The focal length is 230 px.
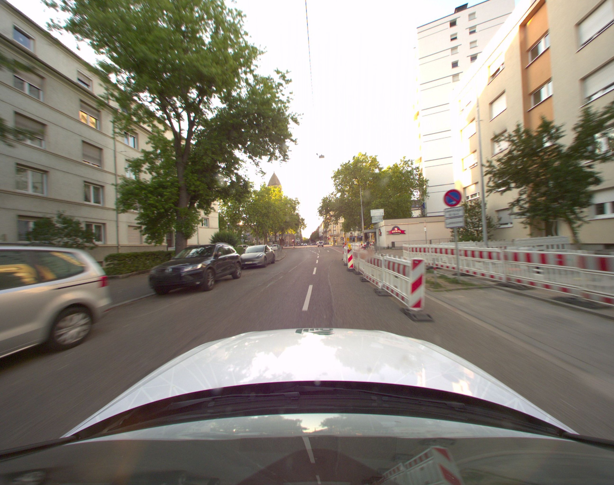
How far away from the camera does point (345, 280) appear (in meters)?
9.19

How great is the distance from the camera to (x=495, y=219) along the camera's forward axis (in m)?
17.8

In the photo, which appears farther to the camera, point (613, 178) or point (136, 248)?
point (136, 248)

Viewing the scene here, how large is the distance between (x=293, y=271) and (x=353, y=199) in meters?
30.0

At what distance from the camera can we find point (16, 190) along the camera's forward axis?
43.5ft

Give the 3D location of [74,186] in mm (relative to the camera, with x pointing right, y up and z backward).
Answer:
(-16897, 3808, -16357)

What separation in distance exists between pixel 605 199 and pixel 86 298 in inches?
746

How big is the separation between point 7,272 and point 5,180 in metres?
14.9

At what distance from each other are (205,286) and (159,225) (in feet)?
34.2

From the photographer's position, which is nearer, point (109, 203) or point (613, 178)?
point (613, 178)

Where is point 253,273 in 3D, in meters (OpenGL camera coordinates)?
(-3.29, -1.82, -13.03)

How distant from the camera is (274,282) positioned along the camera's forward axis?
30.4 ft

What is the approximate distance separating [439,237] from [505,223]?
16242 mm

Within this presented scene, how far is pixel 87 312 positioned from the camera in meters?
3.97

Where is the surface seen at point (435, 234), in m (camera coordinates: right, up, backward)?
(17.96, 1.00, -33.17)

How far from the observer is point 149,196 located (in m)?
13.3

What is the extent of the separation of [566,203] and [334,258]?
1573cm

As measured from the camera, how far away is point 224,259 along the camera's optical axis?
9.46 meters

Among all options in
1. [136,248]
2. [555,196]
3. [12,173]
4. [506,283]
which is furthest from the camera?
[136,248]

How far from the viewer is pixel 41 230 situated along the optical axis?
12507mm

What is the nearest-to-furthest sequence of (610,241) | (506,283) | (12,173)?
(506,283)
(610,241)
(12,173)

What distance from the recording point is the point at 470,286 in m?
6.99

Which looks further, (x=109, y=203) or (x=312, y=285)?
(x=109, y=203)
